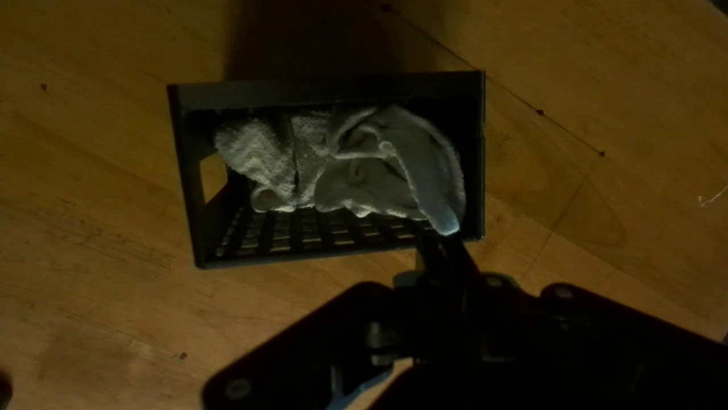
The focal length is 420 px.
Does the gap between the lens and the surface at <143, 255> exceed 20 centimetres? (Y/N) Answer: Y
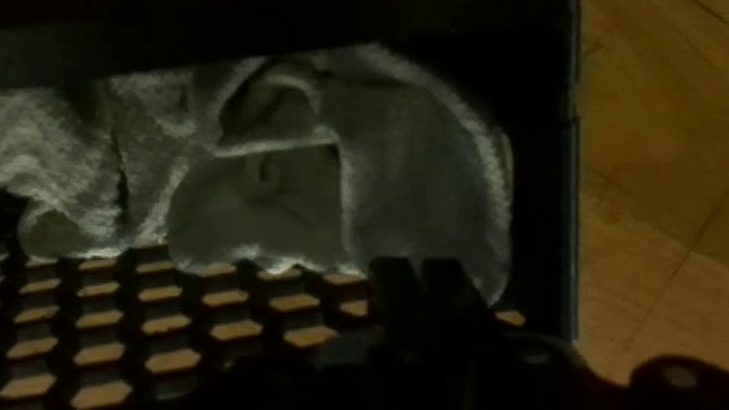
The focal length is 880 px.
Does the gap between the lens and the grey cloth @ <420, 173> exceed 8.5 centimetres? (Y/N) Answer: Y
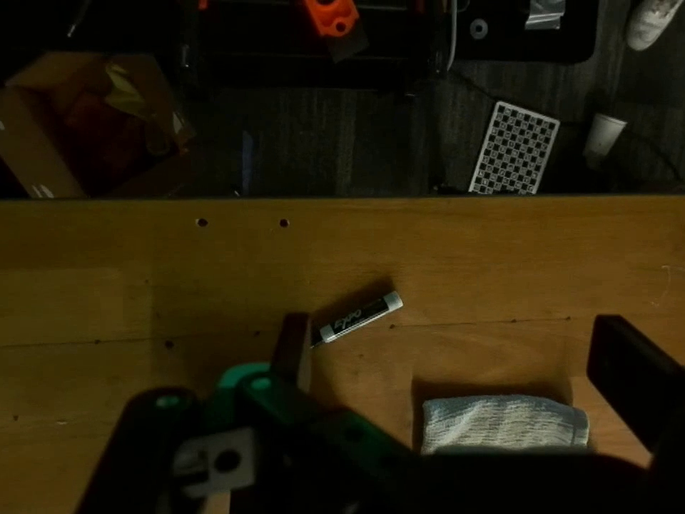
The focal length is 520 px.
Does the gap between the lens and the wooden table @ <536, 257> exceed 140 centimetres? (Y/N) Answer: N
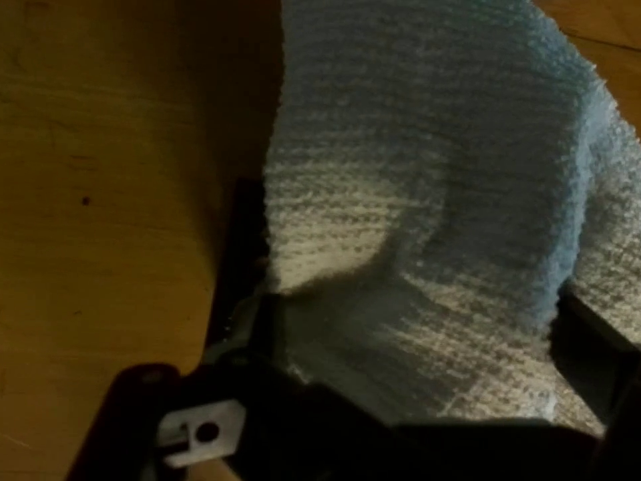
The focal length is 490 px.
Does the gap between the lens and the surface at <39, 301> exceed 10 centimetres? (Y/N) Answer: Y
